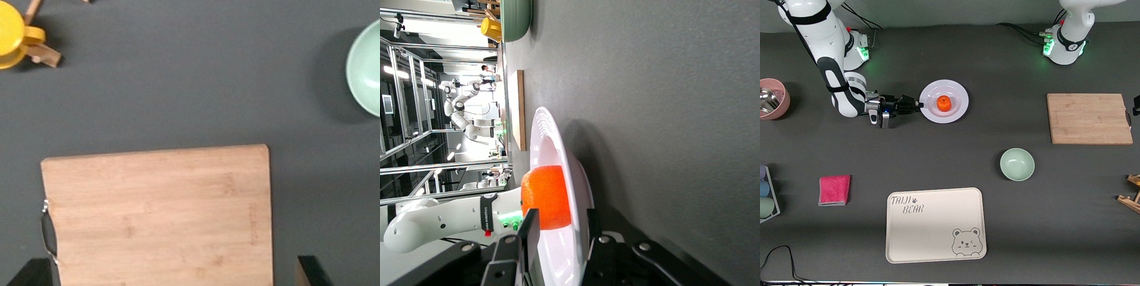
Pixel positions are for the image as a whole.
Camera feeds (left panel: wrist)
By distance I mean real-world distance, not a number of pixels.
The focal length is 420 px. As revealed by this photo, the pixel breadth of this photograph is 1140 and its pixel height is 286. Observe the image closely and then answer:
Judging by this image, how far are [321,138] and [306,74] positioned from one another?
0.313ft

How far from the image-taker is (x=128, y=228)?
24.96 inches

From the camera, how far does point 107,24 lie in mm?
570

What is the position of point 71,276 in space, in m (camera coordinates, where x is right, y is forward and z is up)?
(-0.184, 0.661, -0.208)

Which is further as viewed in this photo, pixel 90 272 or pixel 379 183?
pixel 90 272

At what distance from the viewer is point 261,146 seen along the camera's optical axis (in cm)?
59.4

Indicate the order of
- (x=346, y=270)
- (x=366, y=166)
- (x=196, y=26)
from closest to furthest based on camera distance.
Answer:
(x=196, y=26) → (x=366, y=166) → (x=346, y=270)

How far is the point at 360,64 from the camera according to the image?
0.566 meters

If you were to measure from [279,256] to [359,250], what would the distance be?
0.123m

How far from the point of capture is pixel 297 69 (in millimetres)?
575

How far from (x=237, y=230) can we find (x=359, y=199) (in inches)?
7.40

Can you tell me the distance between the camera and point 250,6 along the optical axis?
1.827 ft

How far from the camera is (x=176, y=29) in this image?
22.37 inches

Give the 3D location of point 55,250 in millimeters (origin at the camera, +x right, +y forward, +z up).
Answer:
(-209, 660, -168)

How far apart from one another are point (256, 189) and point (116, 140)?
21.6cm

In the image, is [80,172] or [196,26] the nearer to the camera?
[196,26]

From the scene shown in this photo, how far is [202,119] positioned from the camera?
0.598 metres
